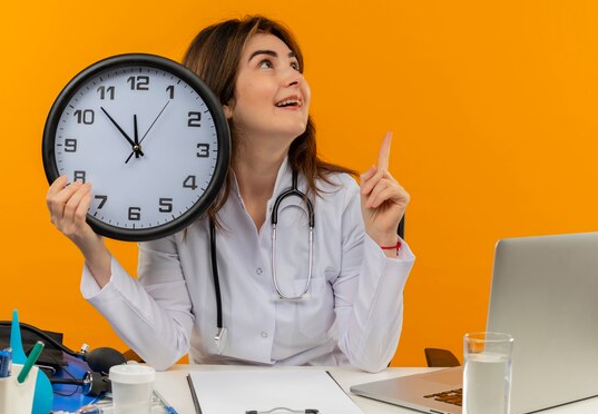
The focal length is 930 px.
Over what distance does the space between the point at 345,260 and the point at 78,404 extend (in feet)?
2.80

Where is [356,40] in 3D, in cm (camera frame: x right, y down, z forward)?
(24, -68, 378)

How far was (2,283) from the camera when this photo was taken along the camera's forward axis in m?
3.71

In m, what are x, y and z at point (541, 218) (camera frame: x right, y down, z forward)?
(1.00, 0.05, 3.82)

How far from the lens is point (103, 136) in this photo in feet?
6.76

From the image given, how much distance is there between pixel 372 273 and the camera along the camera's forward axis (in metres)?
2.11

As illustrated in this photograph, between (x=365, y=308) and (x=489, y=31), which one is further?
(x=489, y=31)

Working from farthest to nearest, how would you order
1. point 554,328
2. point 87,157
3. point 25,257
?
point 25,257 → point 87,157 → point 554,328

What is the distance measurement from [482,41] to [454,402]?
236cm

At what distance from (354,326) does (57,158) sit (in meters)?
0.77

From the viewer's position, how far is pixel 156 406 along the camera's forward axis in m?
1.71

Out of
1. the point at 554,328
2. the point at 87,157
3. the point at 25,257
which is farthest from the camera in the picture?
the point at 25,257

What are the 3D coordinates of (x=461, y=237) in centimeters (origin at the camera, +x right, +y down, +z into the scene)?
(67, 13, 382)

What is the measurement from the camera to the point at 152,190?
208cm

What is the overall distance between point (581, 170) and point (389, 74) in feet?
2.91

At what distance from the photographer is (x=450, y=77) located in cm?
379

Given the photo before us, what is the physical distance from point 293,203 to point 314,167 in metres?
0.14

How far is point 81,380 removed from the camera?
72.1 inches

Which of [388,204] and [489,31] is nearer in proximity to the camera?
[388,204]

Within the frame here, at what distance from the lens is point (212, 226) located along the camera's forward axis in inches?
89.9

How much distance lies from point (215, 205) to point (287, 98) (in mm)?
322

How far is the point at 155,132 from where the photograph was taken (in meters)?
2.10

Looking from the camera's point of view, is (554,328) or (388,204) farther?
(388,204)
